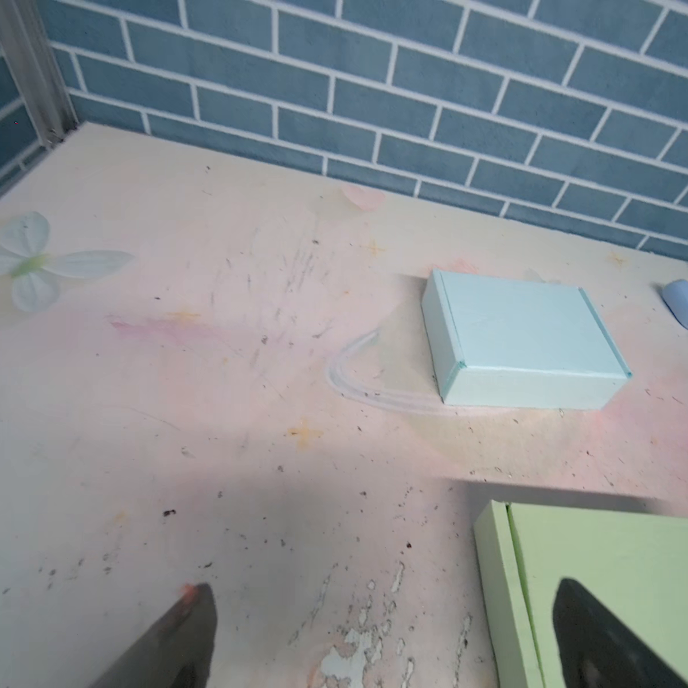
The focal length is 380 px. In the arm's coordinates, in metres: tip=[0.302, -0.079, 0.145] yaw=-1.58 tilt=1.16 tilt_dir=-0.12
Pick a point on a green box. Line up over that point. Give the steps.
Green box: at (637, 595)
Spot straight below the gripper: (312, 661)
Offset right in the picture ~ 0.168 m
Offset up in the picture ~ 0.025 m
Picture right, in the arm's axes = (cos(yaw), sin(yaw)) = (cos(-1.58), sin(-1.58)) = (-0.009, -1.000)
Picture up, in the arm's axes = (-sin(yaw), cos(yaw)) = (1.000, -0.009)
Move = offset right * picture right + offset up * picture up = 0.168 * (-0.009, -1.000) + 0.025 * (1.000, -0.009) = (0.023, -0.168) m
Target = tip + move = (0.302, -0.079) + (0.023, -0.168) = (0.325, -0.247) m
Length of the move = sqrt(0.023**2 + (-0.168)**2) = 0.170 m
Lined up before moving (within 0.02 m)? 0.170 >= 0.02, so no
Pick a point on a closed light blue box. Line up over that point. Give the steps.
Closed light blue box: at (524, 333)
Spot straight below the gripper: (312, 661)
Offset right in the picture ~ 0.145 m
Offset up in the picture ~ 0.203 m
Picture right, in the arm's axes = (cos(yaw), sin(yaw)) = (cos(-1.58), sin(-1.58)) = (-0.009, -1.000)
Picture up, in the arm's axes = (-sin(yaw), cos(yaw)) = (1.000, -0.009)
Move = offset right * picture right + offset up * picture up = 0.145 * (-0.009, -1.000) + 0.203 * (1.000, -0.009) = (0.202, -0.147) m
Target = tip + move = (0.302, -0.079) + (0.202, -0.147) = (0.504, -0.226) m
Length of the move = sqrt(0.202**2 + (-0.147)**2) = 0.250 m
Lined up before moving (within 0.02 m)? 0.250 >= 0.02, so no
